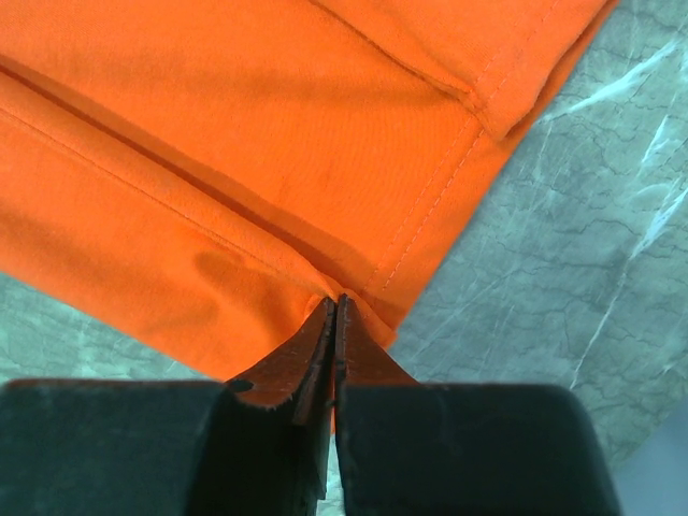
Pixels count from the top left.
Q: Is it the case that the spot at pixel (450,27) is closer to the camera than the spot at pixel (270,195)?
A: yes
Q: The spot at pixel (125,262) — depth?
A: roughly 0.155 m
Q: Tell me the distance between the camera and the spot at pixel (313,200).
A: roughly 0.149 m
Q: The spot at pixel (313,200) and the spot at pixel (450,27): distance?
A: roughly 0.068 m
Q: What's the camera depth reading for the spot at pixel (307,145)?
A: roughly 0.143 m
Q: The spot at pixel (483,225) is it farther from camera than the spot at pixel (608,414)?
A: no
